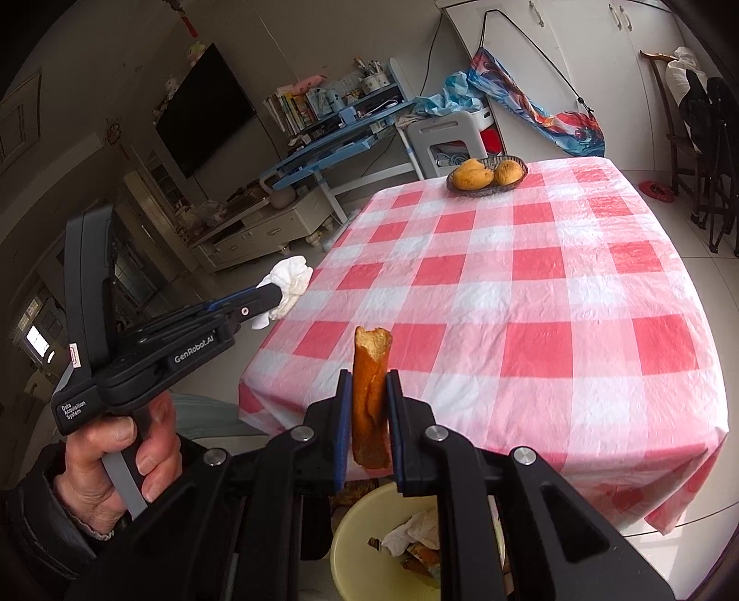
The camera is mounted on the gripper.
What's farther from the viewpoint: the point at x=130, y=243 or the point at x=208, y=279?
the point at x=130, y=243
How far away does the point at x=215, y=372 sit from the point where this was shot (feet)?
approx. 4.2 ft
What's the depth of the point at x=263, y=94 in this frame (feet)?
approx. 4.4 ft
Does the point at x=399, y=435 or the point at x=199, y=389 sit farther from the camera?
the point at x=199, y=389
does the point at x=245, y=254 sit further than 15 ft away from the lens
nope
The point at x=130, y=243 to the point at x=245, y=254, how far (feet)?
approx. 10.7 ft
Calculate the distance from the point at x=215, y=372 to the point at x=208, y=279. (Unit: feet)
approx. 5.5 ft
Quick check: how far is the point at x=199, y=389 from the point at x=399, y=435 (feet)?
approx. 5.0 ft
